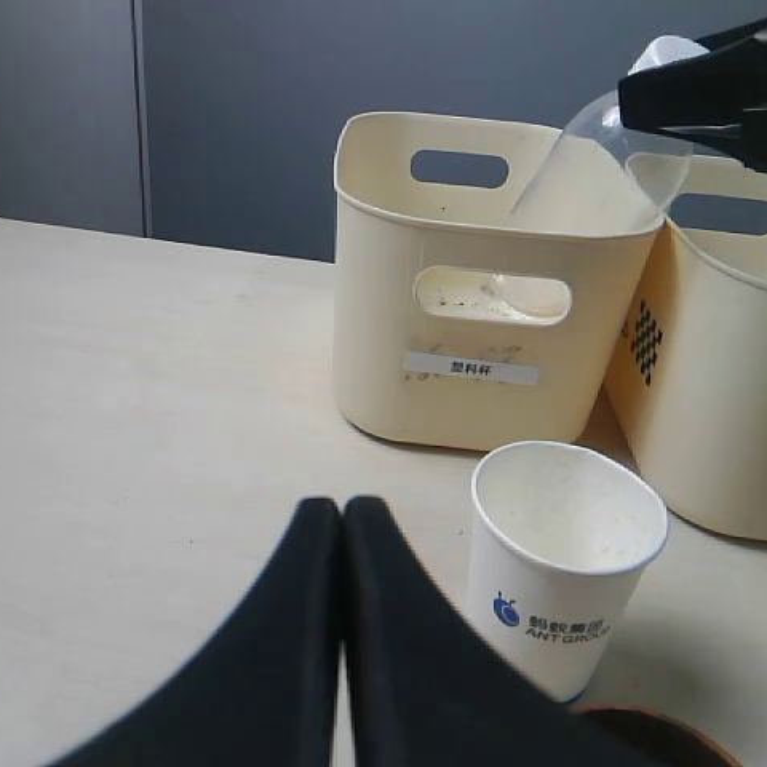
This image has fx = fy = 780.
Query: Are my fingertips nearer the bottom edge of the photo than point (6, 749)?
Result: Nope.
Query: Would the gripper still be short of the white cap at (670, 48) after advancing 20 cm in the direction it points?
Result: yep
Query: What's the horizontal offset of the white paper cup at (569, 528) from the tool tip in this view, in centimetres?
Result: 10.6 cm right, approximately.
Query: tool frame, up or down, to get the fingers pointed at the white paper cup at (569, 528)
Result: Move the gripper down.
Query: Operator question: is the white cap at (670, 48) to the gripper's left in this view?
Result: nope
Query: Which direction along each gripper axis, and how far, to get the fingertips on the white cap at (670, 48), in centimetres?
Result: It's 14.6 cm right, 7.3 cm up and 26.9 cm forward.
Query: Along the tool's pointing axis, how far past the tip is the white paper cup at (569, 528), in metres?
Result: Close to 0.204 m.
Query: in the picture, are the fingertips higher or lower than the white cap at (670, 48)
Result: The fingertips are lower in the picture.
